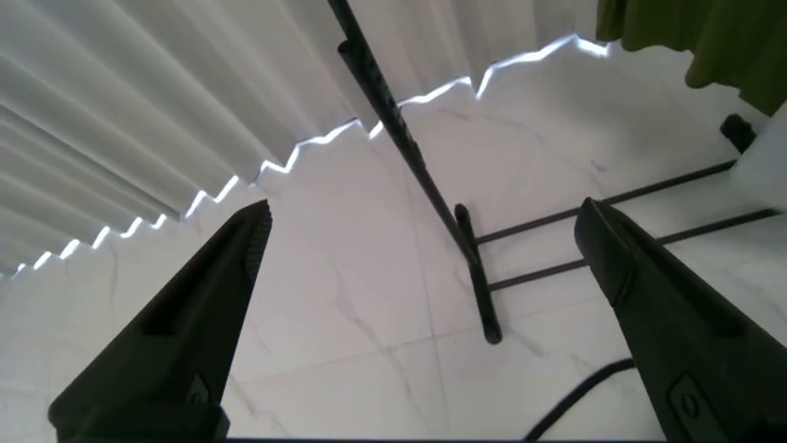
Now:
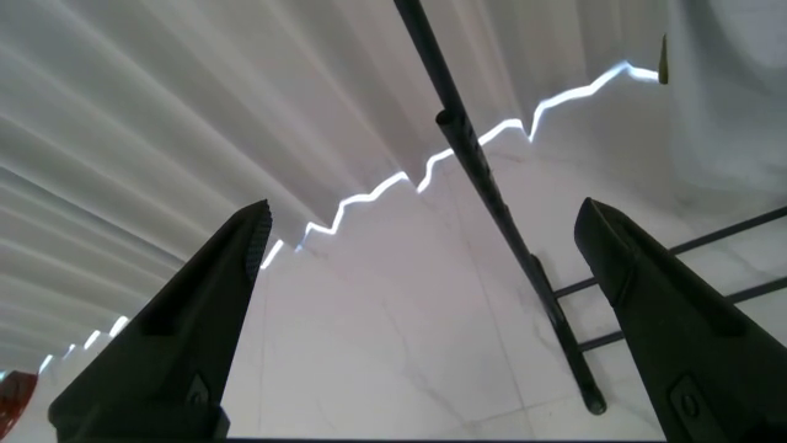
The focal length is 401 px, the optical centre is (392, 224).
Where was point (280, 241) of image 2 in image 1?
[236, 177]
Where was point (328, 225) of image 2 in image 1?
[283, 164]
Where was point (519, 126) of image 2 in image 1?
[468, 83]
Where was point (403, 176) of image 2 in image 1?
[357, 122]
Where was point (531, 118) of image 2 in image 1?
[481, 78]
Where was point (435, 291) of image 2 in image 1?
[373, 232]
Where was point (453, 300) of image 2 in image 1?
[387, 242]
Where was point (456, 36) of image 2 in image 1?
out of view
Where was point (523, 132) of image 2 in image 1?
[471, 89]
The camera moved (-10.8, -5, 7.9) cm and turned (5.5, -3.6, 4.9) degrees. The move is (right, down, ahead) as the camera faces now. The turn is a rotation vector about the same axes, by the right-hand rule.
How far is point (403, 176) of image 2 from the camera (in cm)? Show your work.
Match in image 1: (357, 122)
Lens distortion: small
Without the rotation = (357, 122) rotated by (-5.5, 3.6, -4.9) degrees = (376, 165)
Shift in x = 376 - 403 = -27 px
Pixels from centre = 376 - 392 = -16 px
Depth = (focal length * move right - pixels from centre * move ahead) / shift = (401 * (-10.8) - (-16) * 7.9) / (-27) = (-4330.8 - (-126.4)) / (-27) = -4204.4 / (-27) = 155.7 cm
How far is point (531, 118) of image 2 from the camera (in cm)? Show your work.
Match in image 1: (481, 78)
Lens distortion: small
Without the rotation = (481, 78) rotated by (-5.5, 3.6, -4.9) degrees = (494, 110)
Shift in x = 494 - 531 = -37 px
Pixels from centre = 494 - 392 = 102 px
Depth = (focal length * move right - pixels from centre * move ahead) / shift = (401 * (-10.8) - 102 * 7.9) / (-37) = (-4330.8 - 805.8) / (-37) = -5136.6 / (-37) = 138.8 cm
